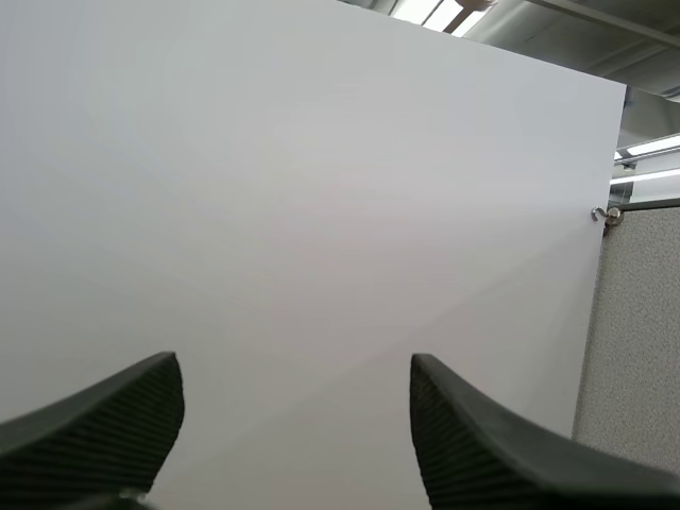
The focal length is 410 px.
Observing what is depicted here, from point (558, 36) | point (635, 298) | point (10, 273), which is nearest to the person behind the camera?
point (10, 273)

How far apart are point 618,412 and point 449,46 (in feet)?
1.451

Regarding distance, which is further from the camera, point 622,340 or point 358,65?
point 622,340

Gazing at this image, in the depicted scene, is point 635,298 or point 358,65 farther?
point 635,298

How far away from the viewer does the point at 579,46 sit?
2295 millimetres

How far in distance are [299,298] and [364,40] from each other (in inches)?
10.19

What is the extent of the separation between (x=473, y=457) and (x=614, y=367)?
1.649 ft

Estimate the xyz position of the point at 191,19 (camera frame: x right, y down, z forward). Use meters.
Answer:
(-0.130, -0.207, 0.352)

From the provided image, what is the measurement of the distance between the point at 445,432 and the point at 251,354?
0.334 metres

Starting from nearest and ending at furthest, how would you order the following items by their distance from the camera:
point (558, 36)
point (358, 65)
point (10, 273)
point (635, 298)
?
point (10, 273) → point (358, 65) → point (635, 298) → point (558, 36)

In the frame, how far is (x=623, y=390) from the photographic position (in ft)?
1.498

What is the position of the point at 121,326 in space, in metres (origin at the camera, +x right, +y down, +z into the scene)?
(-0.195, 0.060, 0.361)

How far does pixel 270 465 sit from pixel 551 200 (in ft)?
1.410

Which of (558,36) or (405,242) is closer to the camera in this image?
(405,242)

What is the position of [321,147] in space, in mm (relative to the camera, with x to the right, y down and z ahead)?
(-21, -108, 398)

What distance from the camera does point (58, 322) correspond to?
0.346 m

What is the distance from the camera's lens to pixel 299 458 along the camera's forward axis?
0.419 metres

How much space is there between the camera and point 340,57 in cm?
39.2

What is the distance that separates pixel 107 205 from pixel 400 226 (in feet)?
0.895

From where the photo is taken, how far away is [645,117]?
2.999 meters

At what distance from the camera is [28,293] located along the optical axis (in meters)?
0.338

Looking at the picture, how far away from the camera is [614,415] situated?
462mm

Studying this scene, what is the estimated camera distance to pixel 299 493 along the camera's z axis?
42.1 centimetres
